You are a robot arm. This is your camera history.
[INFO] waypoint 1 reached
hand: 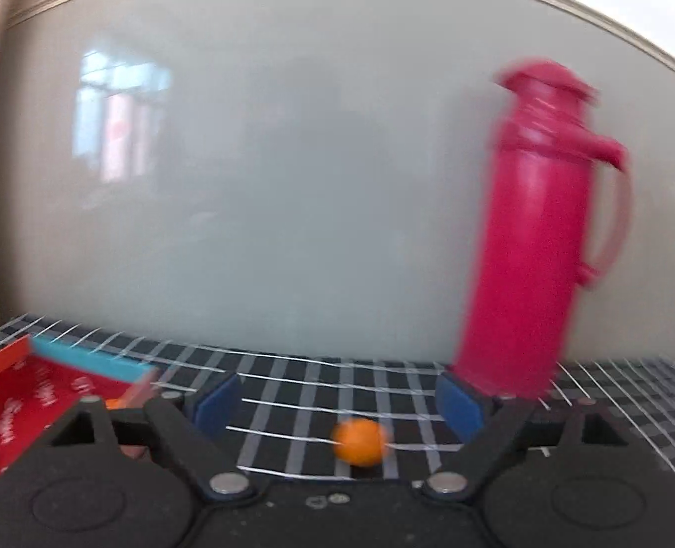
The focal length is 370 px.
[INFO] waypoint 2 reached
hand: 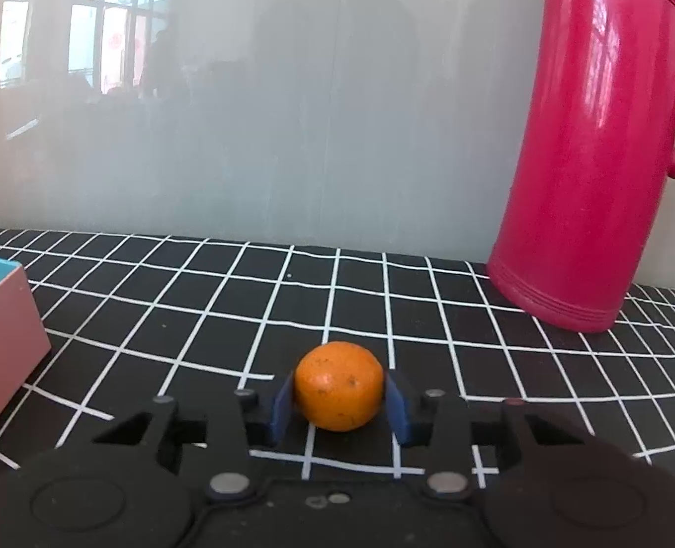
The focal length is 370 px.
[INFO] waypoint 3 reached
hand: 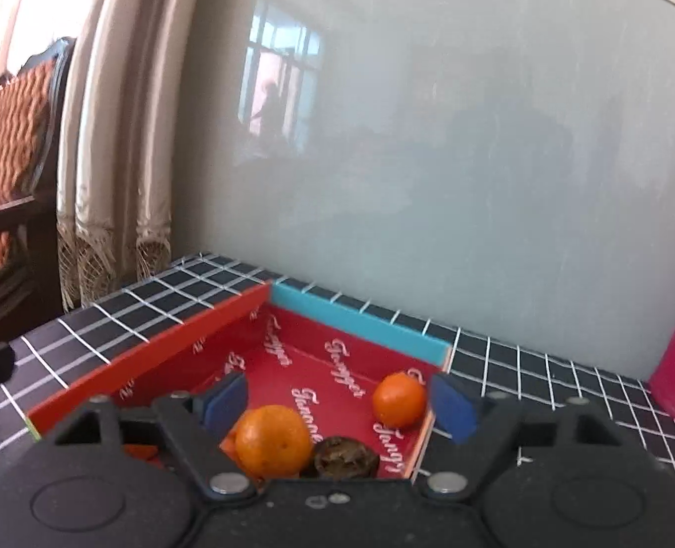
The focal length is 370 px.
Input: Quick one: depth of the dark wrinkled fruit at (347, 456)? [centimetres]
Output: approximately 18.6cm
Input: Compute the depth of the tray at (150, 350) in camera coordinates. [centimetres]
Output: approximately 20.5cm
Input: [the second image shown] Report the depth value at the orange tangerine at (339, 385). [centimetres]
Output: approximately 12.3cm
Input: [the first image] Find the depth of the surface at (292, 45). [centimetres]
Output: approximately 39.0cm
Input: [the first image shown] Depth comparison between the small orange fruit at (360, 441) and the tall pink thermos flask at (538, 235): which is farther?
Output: the tall pink thermos flask
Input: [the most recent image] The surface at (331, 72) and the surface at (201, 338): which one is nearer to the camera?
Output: the surface at (201, 338)
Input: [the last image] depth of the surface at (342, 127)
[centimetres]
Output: approximately 45.7cm
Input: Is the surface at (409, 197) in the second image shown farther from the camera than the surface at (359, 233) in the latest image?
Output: no
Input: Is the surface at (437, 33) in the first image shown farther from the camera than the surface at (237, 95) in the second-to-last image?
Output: yes
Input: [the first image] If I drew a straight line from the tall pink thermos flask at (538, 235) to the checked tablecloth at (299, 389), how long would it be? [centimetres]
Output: approximately 29.3cm
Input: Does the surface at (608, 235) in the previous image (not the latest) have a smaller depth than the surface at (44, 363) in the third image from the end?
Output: yes
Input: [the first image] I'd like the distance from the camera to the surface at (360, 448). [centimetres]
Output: approximately 25.5cm
